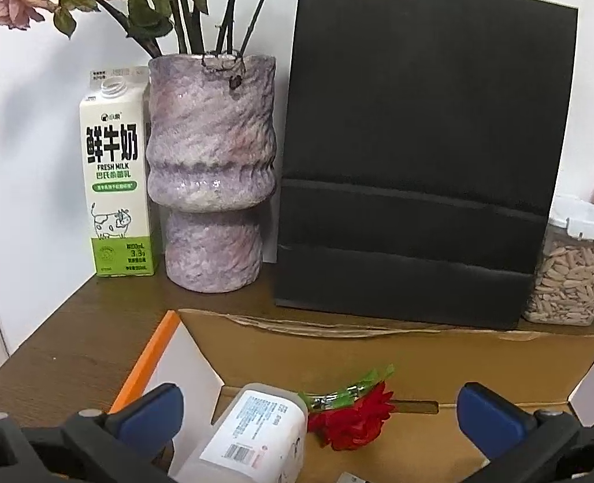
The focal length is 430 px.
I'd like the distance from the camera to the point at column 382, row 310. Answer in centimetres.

42.1

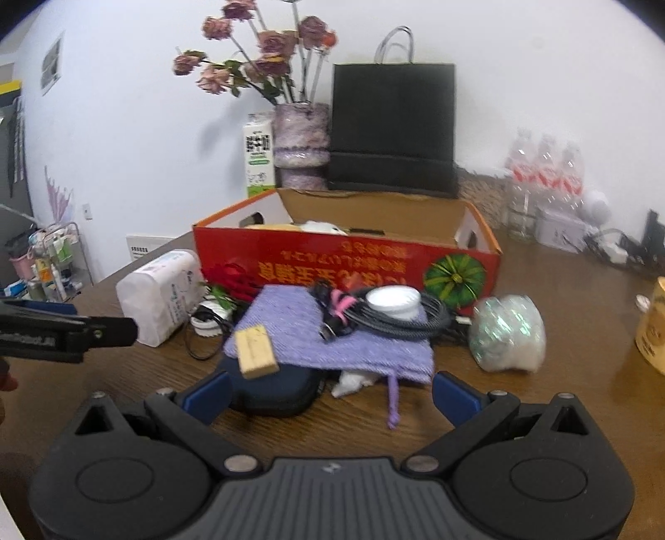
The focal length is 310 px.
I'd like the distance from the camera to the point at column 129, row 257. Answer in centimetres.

119.5

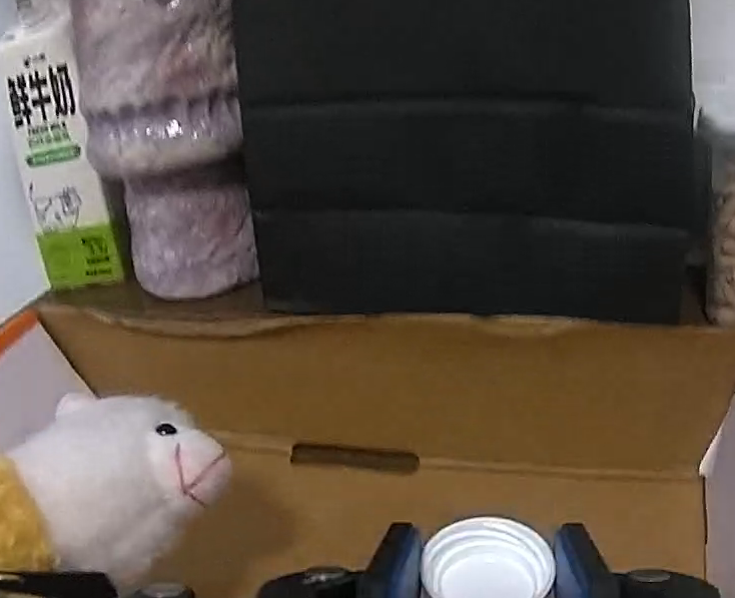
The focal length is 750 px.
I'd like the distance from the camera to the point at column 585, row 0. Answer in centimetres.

32.7

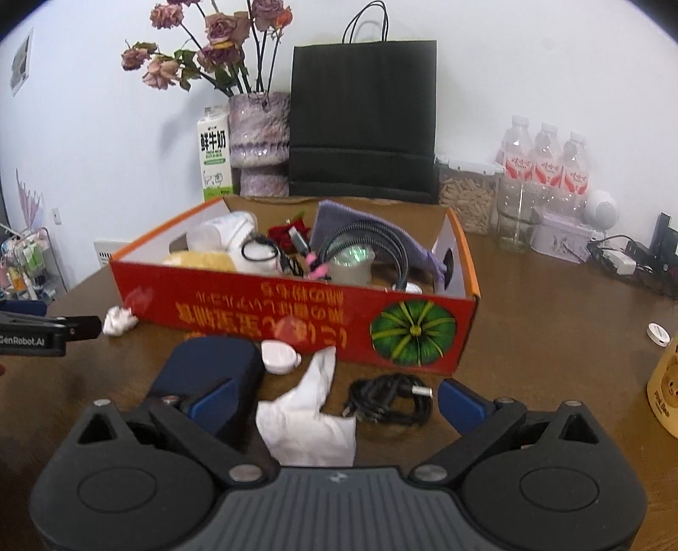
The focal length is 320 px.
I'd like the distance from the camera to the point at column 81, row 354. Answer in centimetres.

23.8

